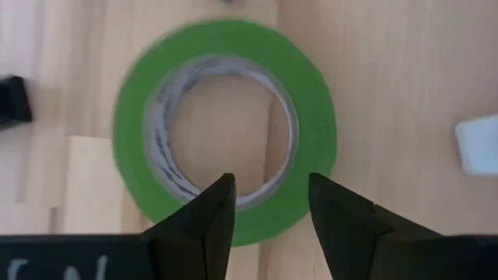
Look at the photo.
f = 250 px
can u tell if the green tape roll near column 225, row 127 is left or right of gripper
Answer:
Left.
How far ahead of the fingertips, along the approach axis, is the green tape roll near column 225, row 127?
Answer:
5.3 cm.
